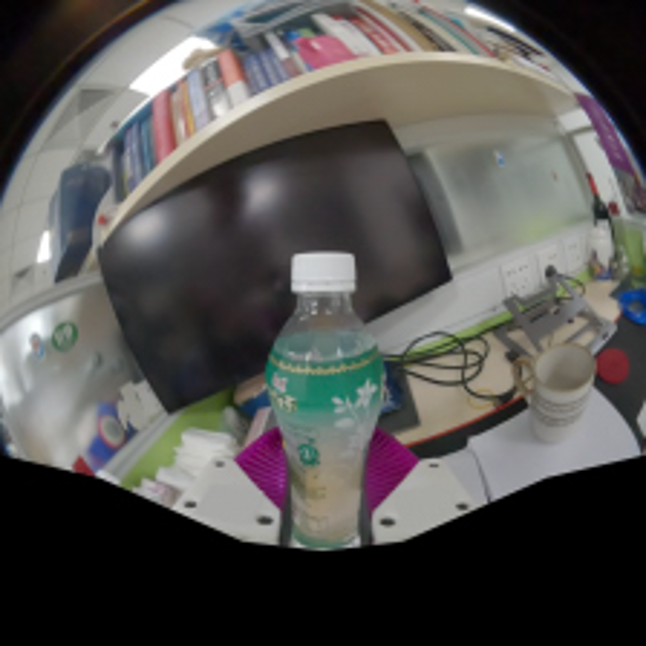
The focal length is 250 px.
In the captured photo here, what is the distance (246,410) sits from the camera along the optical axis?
1.528ft

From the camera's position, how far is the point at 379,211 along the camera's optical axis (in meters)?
0.358

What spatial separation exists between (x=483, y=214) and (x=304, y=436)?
0.540 metres

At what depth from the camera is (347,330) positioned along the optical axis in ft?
0.341

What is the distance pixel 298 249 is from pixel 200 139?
0.214m

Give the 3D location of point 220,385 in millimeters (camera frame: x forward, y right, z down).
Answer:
(368, -163, 99)

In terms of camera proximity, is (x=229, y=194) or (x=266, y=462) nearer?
(x=266, y=462)

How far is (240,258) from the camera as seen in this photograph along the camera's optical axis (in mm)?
337

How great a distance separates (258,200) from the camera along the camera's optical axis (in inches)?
12.76

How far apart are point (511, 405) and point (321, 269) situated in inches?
13.24

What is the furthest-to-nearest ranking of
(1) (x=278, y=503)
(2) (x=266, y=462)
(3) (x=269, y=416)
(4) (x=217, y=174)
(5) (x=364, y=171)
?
(3) (x=269, y=416) → (5) (x=364, y=171) → (4) (x=217, y=174) → (2) (x=266, y=462) → (1) (x=278, y=503)

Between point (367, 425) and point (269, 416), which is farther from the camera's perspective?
point (269, 416)

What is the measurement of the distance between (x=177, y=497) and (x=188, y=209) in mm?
400

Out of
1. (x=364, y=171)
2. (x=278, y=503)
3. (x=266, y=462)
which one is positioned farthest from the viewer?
(x=364, y=171)

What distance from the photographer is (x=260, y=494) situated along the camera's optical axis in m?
0.075

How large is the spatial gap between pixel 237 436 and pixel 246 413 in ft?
0.183

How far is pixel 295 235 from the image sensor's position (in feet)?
1.131

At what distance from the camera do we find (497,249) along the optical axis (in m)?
0.432

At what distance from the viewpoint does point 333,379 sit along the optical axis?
95mm

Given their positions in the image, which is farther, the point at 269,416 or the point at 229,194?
the point at 269,416

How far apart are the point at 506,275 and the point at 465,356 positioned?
0.198m

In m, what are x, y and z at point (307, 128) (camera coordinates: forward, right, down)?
(0.301, -0.026, -0.297)

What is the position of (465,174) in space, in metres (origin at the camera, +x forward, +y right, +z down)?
(0.393, 0.295, -0.307)
